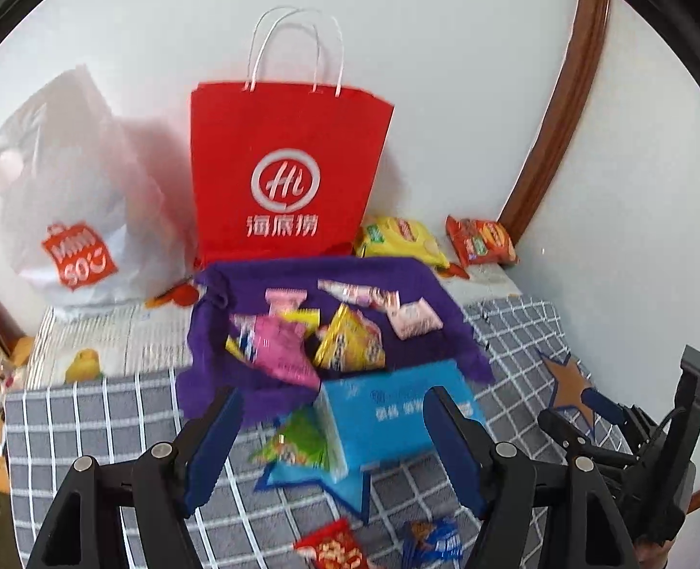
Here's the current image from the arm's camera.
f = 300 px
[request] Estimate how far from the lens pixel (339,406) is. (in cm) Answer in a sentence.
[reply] Pixel (339,406) has a depth from the camera of 24.5 cm.
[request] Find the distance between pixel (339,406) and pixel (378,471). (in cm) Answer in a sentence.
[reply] Pixel (339,406) and pixel (378,471) are 8.9 cm apart.
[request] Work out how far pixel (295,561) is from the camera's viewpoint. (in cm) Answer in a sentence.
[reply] In this image, the depth of pixel (295,561) is roughly 16.8 cm.
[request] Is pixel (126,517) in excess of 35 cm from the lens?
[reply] No
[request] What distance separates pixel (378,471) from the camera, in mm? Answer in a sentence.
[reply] Relative to the camera, pixel (378,471) sits at a depth of 253 mm.
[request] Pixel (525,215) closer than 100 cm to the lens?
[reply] Yes
